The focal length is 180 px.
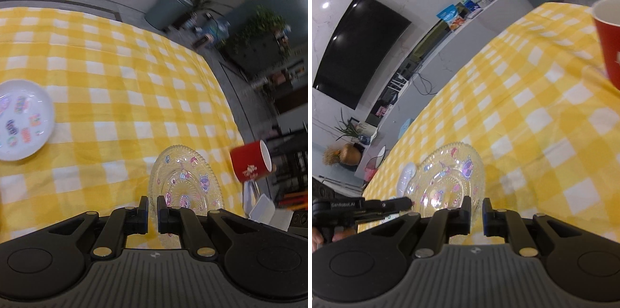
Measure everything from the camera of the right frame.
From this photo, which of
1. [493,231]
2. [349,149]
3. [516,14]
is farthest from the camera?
[349,149]

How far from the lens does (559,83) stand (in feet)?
0.688

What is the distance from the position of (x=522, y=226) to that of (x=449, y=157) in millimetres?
150

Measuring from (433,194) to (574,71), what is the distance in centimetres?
25.2

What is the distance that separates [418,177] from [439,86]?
157.6 cm

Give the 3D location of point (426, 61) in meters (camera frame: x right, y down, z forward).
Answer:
(-0.398, -0.904, 1.549)

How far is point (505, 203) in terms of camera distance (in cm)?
20.2

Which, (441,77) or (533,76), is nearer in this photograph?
(533,76)

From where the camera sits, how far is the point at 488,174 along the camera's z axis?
0.797 ft

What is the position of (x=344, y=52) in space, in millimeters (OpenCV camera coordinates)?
(-1256, -1040, 1273)

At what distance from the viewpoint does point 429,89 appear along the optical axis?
65.20 inches

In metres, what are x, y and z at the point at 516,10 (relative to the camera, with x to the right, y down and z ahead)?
(0.414, -1.273, 1.139)

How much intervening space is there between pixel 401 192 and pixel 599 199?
41.2 centimetres

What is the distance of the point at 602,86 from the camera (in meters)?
0.152

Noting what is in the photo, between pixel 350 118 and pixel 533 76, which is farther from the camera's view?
pixel 350 118

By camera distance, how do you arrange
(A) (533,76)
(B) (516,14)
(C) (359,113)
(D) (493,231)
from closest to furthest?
(D) (493,231) < (A) (533,76) < (B) (516,14) < (C) (359,113)

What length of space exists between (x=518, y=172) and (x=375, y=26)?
182.2 centimetres

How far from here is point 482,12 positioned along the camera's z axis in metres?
1.159

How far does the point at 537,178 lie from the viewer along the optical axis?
185 millimetres

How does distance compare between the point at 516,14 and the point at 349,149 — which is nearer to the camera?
the point at 516,14

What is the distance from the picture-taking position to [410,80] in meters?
1.647

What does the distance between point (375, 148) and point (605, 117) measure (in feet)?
7.703

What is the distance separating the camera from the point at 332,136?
6.741 ft
